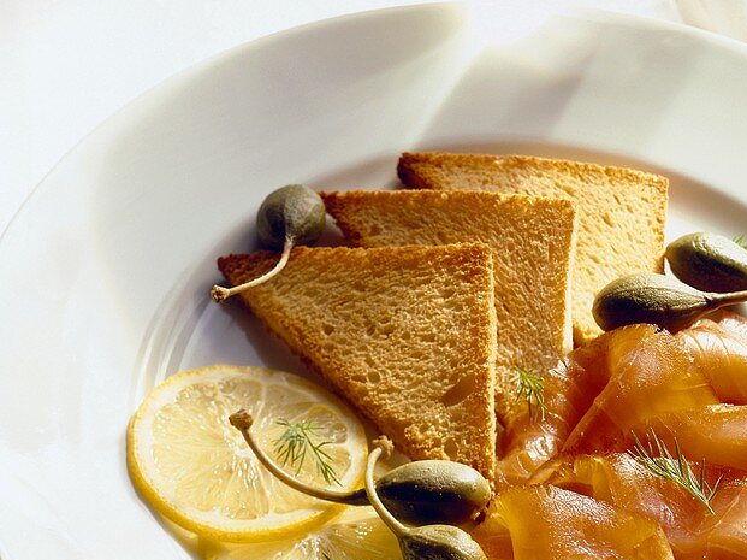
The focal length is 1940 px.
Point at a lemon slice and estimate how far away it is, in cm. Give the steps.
Location: (224, 463)
Edge pixels: (129, 449), (367, 452)
Size in pixels = sqrt((367 - 129)^2 + (452 - 449)^2) = 238 px
Physical size: about 5.5 cm
Depth = focal length * physical size / size in pixels = 1940 * 5.5 / 238 = 44.8 cm
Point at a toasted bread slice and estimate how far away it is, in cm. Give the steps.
Location: (393, 339)
Edge pixels: (226, 255), (493, 414)
Size in pixels = sqrt((493 - 226)^2 + (414 - 255)^2) = 311 px
Physical size: about 7.7 cm
Depth = focal length * physical size / size in pixels = 1940 * 7.7 / 311 = 48.0 cm
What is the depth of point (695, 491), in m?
0.428
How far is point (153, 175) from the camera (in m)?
0.496
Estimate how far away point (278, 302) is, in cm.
48.2
